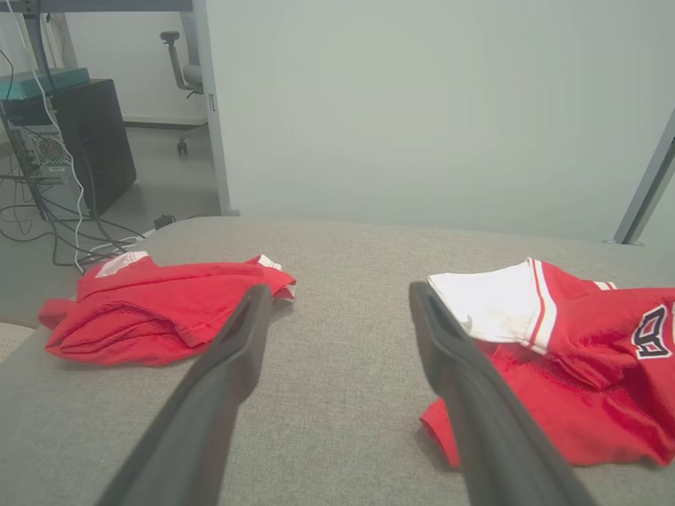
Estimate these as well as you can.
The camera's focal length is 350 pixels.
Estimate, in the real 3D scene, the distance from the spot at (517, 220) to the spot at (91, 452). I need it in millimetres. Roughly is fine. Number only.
882

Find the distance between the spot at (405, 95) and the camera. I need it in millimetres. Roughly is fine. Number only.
730

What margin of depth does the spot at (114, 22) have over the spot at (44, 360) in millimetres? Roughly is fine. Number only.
2226

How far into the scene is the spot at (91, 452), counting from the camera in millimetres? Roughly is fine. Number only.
234

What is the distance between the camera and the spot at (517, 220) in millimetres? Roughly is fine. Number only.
833

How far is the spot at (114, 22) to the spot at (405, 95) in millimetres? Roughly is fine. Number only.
2853

